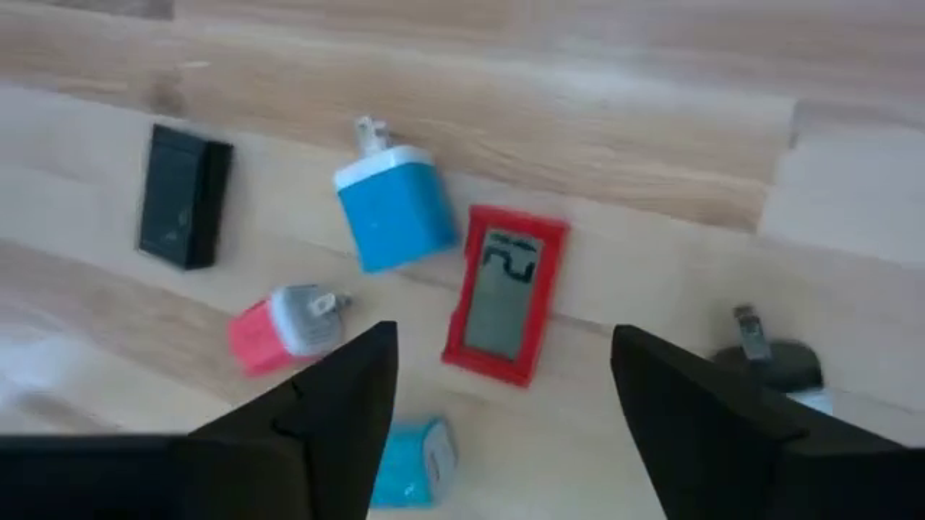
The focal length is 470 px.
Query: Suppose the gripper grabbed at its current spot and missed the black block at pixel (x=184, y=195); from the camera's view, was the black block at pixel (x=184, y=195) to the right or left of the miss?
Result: left
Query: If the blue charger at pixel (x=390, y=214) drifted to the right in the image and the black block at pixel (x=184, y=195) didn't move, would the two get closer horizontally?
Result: no
